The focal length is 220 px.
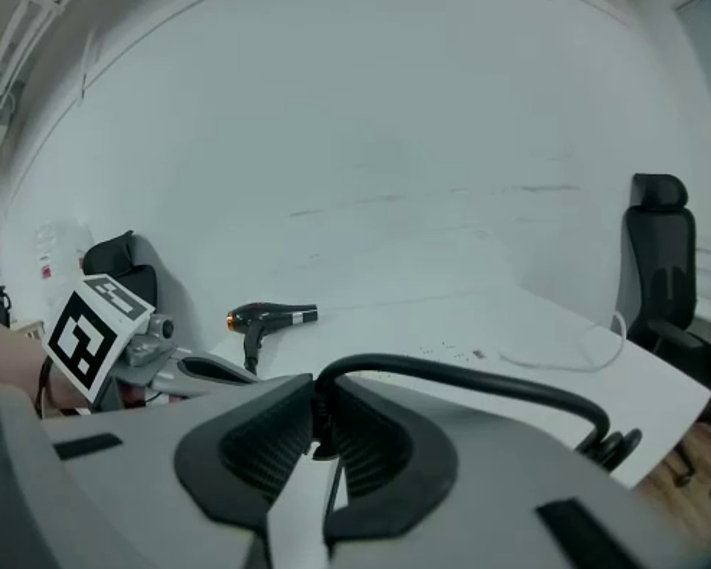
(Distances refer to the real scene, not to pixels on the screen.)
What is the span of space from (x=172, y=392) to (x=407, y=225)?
24.30 inches

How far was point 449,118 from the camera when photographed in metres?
0.522

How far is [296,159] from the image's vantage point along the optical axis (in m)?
0.558

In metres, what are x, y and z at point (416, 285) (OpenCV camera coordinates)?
(0.183, 0.005, 0.652)

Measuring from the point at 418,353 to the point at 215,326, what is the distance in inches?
27.83

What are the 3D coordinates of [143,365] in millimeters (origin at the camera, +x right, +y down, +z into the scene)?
(-162, 66, 118)

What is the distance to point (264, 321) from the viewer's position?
517 millimetres

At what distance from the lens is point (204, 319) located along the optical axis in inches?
27.50

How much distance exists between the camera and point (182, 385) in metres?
0.129

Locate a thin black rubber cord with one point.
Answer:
[475, 382]

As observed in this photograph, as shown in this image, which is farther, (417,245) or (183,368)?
(417,245)

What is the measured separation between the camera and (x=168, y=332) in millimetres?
160

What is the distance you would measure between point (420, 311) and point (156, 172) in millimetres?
1029

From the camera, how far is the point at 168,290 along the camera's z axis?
0.673m

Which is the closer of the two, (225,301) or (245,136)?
(245,136)

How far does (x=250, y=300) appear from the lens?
67.3cm

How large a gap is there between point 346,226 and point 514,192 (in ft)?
1.754

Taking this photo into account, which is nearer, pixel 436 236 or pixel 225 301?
pixel 436 236
